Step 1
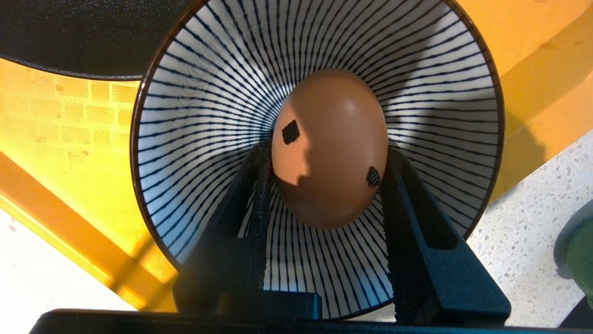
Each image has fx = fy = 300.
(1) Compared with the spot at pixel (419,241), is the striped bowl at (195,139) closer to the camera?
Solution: no
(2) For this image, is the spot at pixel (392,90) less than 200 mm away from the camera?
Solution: yes
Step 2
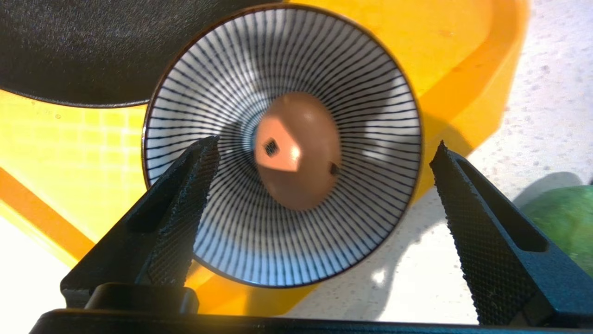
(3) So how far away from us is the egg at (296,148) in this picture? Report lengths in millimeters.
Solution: 140
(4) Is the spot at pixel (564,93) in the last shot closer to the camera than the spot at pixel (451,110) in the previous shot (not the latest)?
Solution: no
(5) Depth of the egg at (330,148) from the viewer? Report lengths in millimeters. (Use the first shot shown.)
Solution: 88
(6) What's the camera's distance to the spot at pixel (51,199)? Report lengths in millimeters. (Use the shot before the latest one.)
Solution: 140
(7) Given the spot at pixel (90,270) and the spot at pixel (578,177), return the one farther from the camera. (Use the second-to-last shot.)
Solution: spot at pixel (578,177)
